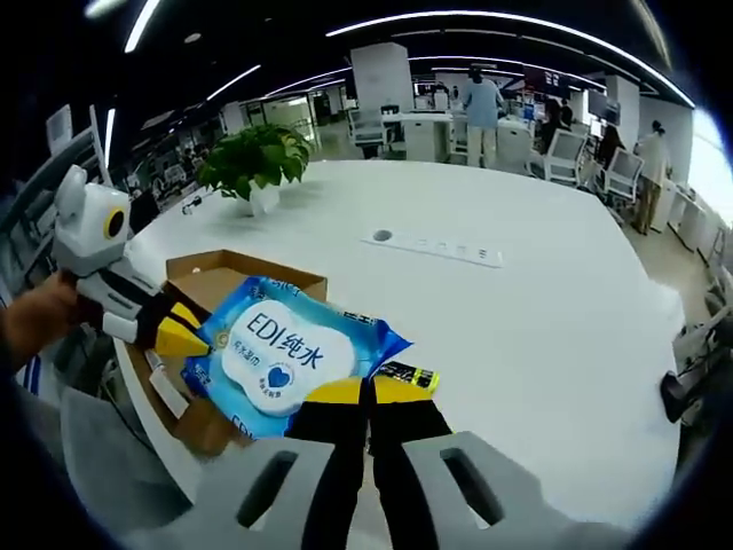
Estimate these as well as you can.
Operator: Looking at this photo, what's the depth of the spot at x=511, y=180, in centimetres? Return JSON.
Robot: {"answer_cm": 69.4}
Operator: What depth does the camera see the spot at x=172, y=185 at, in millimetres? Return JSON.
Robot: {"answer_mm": 4202}
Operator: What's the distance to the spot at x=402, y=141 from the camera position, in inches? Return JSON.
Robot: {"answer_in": 120.2}
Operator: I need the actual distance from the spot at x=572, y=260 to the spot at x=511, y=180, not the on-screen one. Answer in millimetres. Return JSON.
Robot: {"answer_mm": 446}
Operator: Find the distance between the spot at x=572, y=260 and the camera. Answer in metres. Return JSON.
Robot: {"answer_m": 0.368}
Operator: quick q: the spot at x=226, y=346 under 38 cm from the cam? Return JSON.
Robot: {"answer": true}
